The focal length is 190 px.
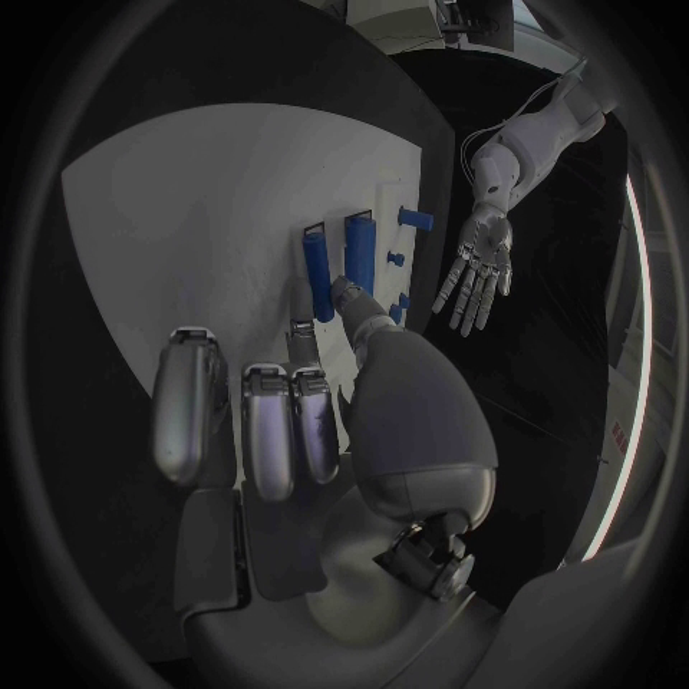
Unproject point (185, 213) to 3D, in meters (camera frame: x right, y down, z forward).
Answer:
(-0.079, -0.054, 0.072)

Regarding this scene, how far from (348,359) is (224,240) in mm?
178

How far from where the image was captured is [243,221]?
3.95 inches

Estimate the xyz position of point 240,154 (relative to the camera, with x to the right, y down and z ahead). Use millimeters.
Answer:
(-57, -88, 83)

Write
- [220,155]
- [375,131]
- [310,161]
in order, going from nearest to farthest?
[220,155] < [310,161] < [375,131]

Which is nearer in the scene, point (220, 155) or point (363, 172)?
point (220, 155)

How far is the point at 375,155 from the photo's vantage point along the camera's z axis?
17.3 centimetres

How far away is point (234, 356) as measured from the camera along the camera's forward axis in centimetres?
12.5

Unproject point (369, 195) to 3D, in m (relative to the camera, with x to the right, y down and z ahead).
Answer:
(0.033, -0.128, 0.186)

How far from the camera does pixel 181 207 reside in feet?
0.227

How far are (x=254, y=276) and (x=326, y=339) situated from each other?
94 mm

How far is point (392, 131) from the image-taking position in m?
0.183

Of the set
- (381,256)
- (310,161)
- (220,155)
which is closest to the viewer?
(220,155)

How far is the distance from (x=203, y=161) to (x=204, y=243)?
37mm

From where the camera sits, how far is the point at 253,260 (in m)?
0.115

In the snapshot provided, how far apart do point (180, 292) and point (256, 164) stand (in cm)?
7.5

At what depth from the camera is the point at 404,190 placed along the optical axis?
0.243m

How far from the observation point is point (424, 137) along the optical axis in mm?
258

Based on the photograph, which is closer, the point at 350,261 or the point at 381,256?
the point at 350,261

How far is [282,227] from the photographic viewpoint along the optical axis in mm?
123

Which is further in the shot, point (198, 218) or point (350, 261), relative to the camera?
point (350, 261)

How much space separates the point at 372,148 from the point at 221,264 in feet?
0.590

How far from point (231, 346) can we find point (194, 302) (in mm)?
37
